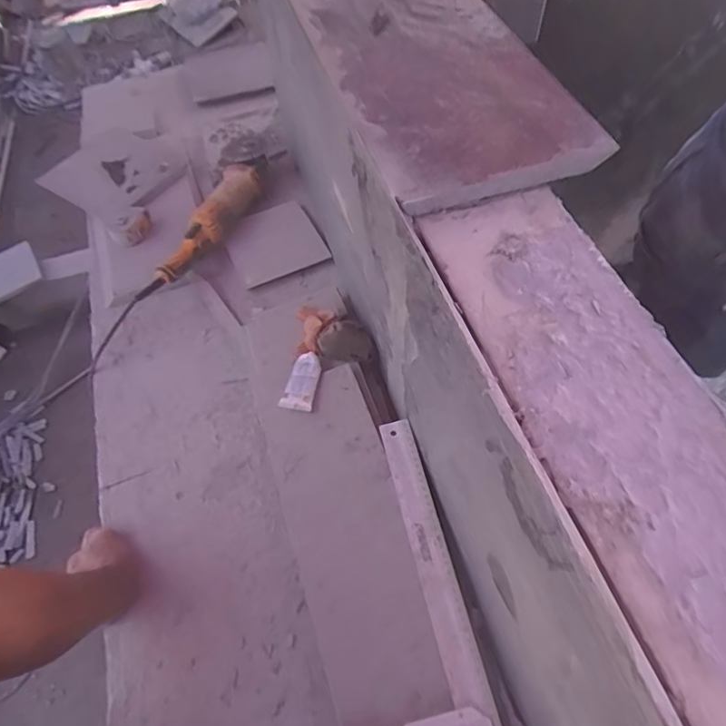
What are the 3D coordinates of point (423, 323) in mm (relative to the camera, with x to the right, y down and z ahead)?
(55, -36, 491)

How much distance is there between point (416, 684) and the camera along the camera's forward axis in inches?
21.88

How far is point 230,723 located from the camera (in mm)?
631

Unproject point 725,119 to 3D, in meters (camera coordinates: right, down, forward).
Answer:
(0.544, -0.366, 0.807)

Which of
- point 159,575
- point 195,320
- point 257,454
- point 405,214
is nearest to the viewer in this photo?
point 405,214

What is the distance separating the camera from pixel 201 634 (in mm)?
690

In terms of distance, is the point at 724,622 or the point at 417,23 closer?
the point at 724,622

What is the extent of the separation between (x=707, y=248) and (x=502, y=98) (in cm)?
48.8

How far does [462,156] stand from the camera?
51.1 cm

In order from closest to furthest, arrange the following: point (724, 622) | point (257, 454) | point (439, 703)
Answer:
1. point (724, 622)
2. point (439, 703)
3. point (257, 454)

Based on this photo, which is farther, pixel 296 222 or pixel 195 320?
pixel 296 222

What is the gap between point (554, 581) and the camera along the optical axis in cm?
35.8

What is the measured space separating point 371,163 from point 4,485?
1682 mm

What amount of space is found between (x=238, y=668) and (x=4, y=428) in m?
1.501

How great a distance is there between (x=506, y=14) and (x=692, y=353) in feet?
2.167

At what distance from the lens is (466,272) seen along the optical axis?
458mm

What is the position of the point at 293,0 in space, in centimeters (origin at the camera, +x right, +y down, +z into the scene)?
(-8.4, -44.2, 65.7)

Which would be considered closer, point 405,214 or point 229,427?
point 405,214

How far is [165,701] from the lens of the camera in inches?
25.51

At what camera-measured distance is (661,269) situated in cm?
89.1

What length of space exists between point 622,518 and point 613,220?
1481 mm

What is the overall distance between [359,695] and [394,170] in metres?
0.523

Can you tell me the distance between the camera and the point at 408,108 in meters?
0.545
